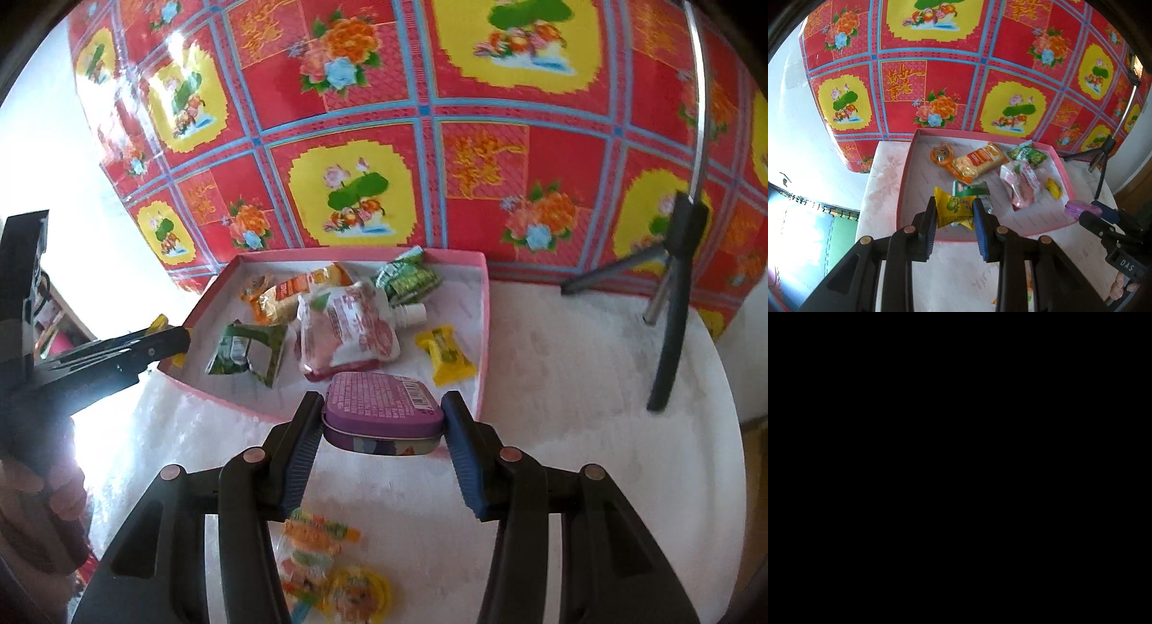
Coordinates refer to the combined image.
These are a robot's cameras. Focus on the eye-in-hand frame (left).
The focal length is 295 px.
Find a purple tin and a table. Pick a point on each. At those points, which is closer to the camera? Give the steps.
Purple tin: pixel (380, 401), depth ≈ 11.0 cm
Table: pixel (576, 384), depth ≈ 18.2 cm
Depths: 11.0 < 18.2
Answer: purple tin
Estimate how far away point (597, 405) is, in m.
0.17
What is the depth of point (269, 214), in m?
0.27
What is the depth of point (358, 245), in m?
0.28
